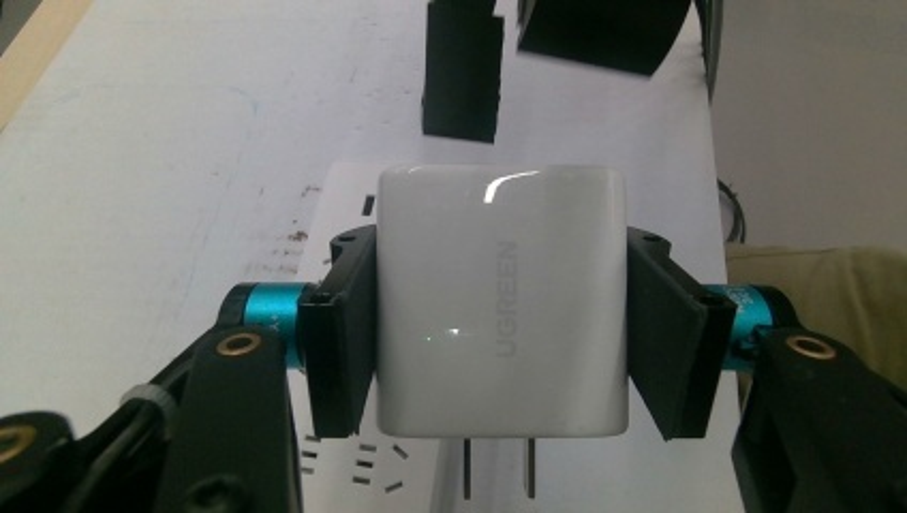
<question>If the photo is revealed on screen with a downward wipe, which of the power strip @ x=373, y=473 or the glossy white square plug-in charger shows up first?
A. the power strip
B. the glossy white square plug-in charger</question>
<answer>B</answer>
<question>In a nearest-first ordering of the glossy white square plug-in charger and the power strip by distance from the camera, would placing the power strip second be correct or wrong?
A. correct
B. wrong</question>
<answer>A</answer>
